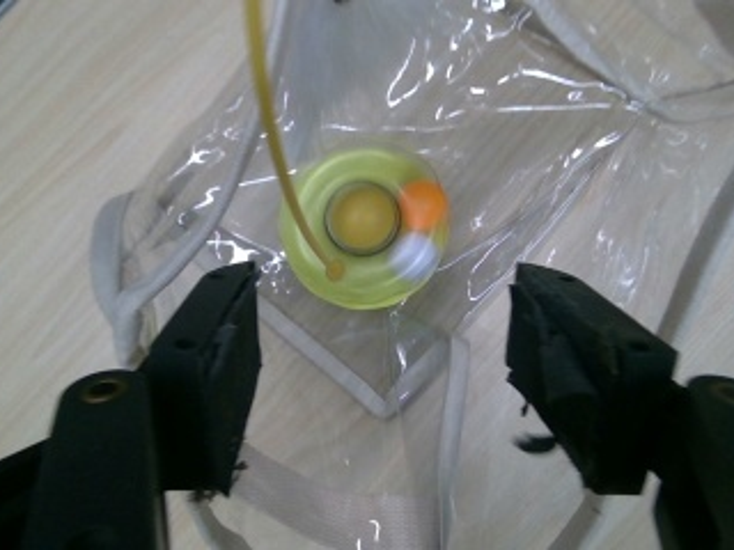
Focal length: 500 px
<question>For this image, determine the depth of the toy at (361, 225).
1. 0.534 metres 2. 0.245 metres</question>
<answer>2</answer>
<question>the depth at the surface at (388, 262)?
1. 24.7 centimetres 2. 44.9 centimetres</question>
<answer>1</answer>
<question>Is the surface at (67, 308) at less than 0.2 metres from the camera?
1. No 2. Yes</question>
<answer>1</answer>
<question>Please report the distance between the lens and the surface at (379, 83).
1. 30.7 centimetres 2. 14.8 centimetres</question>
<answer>1</answer>
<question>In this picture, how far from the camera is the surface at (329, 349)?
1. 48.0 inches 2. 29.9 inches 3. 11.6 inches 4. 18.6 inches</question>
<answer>3</answer>
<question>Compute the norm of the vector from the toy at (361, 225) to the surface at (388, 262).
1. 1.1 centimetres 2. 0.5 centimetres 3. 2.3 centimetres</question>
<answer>3</answer>
